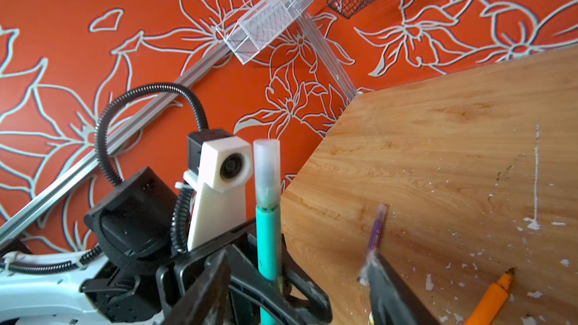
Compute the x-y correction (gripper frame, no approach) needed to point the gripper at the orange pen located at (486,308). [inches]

right 8.0 in, down 6.8 in

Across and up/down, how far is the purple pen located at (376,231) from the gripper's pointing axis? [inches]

right 5.5 in, down 9.0 in

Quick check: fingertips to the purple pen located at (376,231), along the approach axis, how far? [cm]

approx. 21.9 cm

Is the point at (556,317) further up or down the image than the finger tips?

down

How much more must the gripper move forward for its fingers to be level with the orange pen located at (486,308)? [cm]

approx. 7.4 cm

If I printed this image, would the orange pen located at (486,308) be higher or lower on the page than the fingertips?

lower

